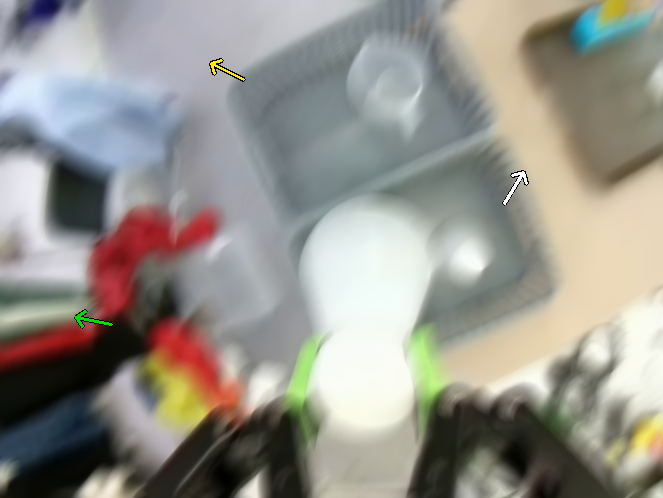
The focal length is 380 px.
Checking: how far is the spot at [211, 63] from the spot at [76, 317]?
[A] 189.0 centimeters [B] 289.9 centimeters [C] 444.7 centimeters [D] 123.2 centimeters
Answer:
[D] 123.2 centimeters
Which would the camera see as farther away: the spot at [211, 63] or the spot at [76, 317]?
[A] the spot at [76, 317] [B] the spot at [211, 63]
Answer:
[B] the spot at [211, 63]
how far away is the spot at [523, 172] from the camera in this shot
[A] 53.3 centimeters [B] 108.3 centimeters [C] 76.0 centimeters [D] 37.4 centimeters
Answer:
[A] 53.3 centimeters
